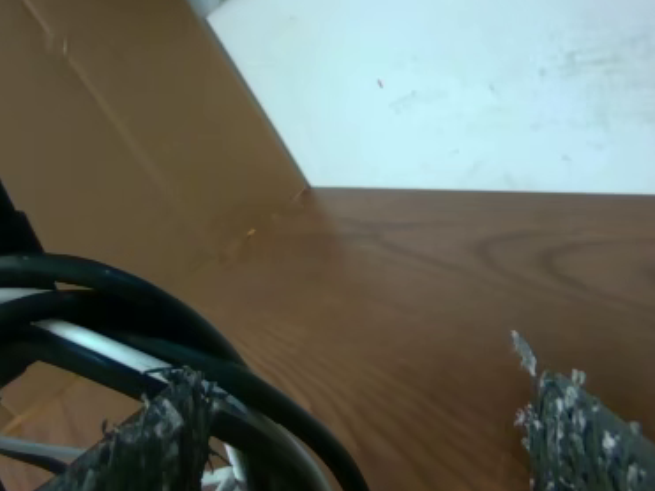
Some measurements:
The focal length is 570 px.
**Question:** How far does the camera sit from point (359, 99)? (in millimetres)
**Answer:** About 788 mm from the camera.

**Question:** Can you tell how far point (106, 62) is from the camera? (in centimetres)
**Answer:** It's roughly 89.1 cm from the lens.

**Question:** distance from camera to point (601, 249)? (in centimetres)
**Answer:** Depth: 50.1 cm.

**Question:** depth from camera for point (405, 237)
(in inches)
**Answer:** It's about 28.1 in away.

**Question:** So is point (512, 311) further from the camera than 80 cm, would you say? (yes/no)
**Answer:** No.

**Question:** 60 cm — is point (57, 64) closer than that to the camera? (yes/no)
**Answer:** No.

